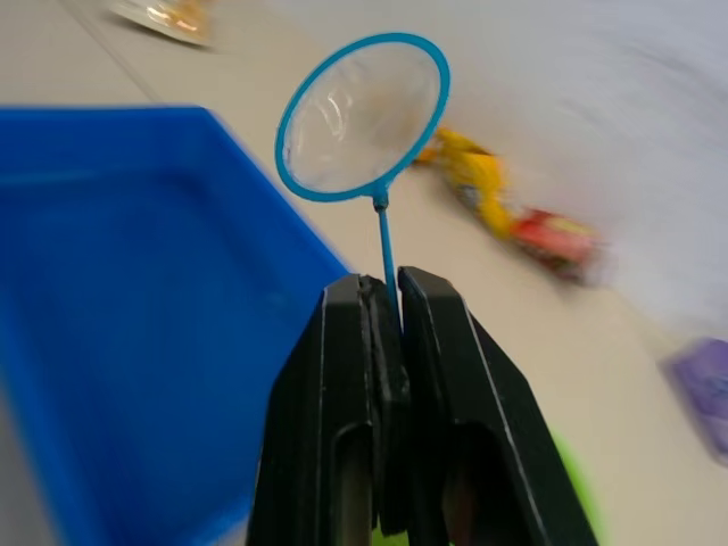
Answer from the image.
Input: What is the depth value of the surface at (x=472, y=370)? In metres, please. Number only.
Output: 0.062
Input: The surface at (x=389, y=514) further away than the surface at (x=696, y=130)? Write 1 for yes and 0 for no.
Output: 0
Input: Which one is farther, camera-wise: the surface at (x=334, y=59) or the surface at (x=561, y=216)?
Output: surface at (x=561, y=216)
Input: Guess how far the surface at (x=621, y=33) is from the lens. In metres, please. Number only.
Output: 0.546
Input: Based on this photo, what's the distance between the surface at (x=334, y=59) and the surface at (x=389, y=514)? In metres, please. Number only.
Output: 0.171
